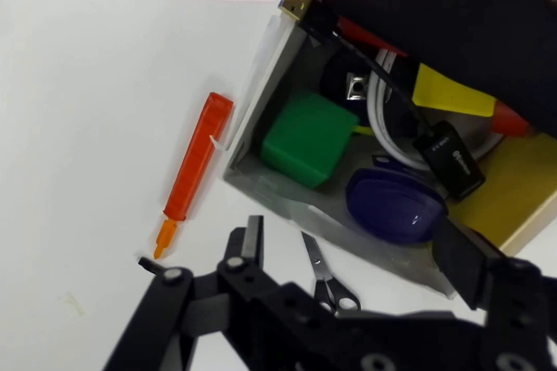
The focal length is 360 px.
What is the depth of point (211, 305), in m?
0.107
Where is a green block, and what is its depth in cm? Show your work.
Location: (305, 143)
Endpoints: (287, 175), (329, 100)
Size in pixels = sqrt((329 - 287)^2 + (175 - 100)^2) = 86 px
Actual size: about 6.2 cm
Depth = focal length * actual size / size in pixels = 360 * 6.2 / 86 = 26.0 cm
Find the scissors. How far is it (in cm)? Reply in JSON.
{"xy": [335, 299], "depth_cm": 37.1}
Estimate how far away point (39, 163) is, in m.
0.371
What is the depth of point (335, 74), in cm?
27.5
